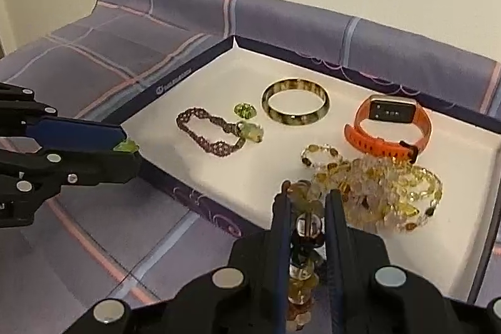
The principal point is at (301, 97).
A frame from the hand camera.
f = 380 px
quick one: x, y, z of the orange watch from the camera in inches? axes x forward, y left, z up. 13.0, -2.5, 0.1
